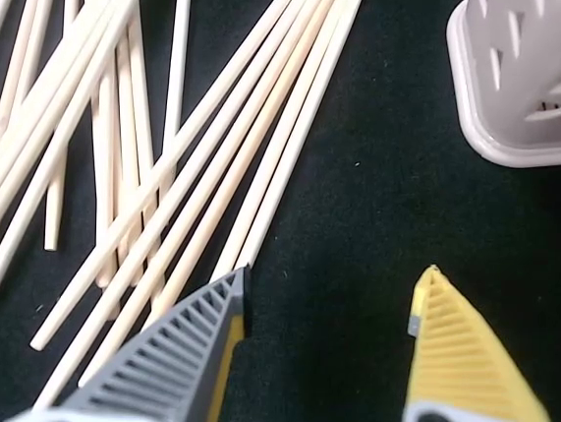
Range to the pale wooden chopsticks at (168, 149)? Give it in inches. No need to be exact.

7 in

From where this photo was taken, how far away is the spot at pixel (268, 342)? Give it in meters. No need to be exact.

0.15 m

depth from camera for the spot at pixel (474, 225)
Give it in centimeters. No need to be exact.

16 cm

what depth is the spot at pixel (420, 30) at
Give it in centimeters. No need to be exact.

18 cm

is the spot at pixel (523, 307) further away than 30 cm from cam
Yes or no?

No

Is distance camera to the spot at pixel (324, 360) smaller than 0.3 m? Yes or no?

Yes

